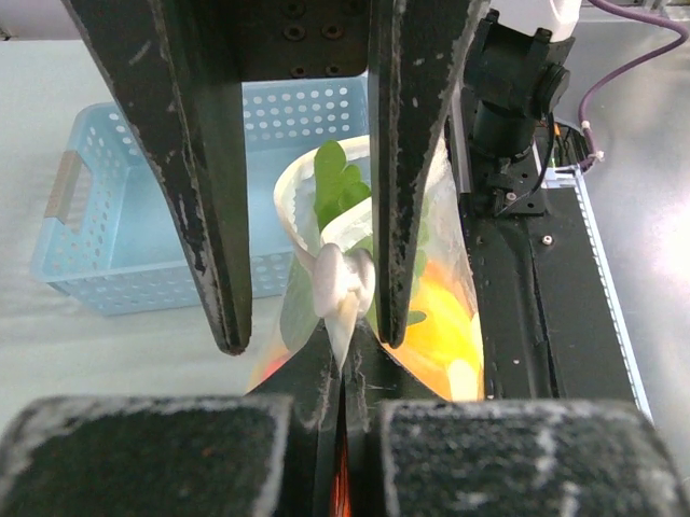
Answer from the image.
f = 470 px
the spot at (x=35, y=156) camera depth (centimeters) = 55.8
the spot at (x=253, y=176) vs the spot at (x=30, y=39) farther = spot at (x=30, y=39)
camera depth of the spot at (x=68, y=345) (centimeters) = 41.6
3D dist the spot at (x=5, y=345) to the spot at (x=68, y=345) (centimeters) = 5.9
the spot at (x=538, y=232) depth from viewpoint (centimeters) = 44.7
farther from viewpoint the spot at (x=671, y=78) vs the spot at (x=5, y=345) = spot at (x=671, y=78)
